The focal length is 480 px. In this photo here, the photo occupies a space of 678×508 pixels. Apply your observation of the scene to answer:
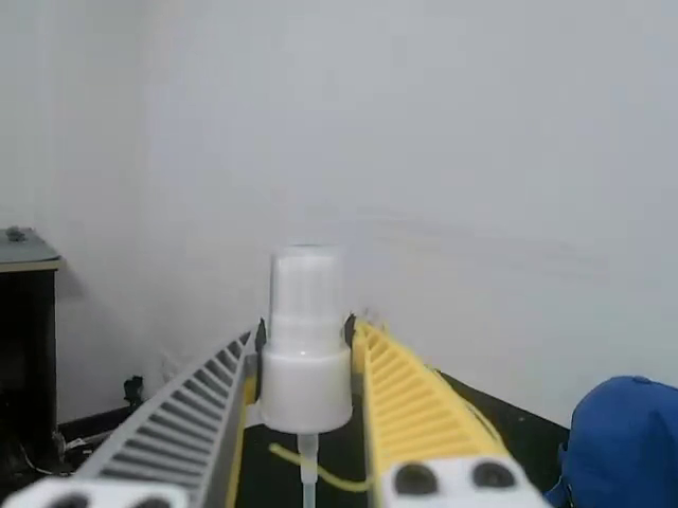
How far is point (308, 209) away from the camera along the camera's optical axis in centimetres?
84.8

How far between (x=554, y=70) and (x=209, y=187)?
29.17 inches

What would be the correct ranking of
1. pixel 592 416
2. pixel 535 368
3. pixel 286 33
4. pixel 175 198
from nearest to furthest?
pixel 592 416
pixel 535 368
pixel 286 33
pixel 175 198

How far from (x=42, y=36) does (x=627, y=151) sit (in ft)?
4.320

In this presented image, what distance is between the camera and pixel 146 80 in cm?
119.3

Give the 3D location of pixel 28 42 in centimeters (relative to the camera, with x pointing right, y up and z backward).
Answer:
(-75.0, 51.7, -120.8)

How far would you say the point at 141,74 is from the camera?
1.204 metres

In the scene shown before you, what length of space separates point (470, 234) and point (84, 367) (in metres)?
1.352

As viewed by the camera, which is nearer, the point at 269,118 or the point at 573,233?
the point at 573,233

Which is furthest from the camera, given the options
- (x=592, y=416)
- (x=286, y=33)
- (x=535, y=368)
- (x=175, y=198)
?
(x=175, y=198)

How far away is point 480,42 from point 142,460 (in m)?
0.626

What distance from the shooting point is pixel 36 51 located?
1216 millimetres

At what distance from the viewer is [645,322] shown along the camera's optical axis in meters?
0.503

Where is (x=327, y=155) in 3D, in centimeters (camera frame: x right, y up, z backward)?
(0.2, 15.5, -79.7)

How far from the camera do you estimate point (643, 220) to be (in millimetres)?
496

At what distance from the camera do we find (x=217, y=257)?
108.1 cm

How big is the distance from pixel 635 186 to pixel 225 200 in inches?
29.66

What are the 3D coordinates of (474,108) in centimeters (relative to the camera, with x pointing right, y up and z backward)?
(18.5, 17.6, -60.6)

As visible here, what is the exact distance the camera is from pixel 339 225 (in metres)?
0.799

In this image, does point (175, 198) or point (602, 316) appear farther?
point (175, 198)

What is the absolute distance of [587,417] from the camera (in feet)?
1.518

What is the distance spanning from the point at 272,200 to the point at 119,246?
0.700m
